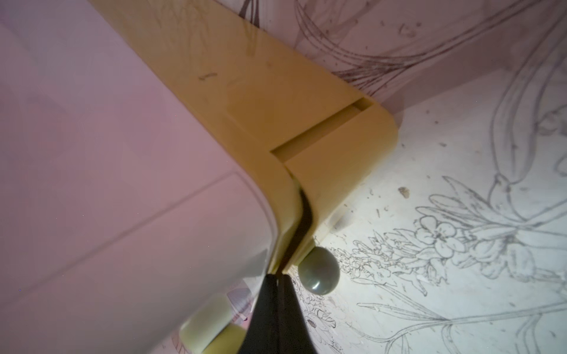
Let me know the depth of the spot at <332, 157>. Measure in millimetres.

68 mm

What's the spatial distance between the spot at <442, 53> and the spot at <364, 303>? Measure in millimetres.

189 mm

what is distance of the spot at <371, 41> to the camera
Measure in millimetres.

86 mm

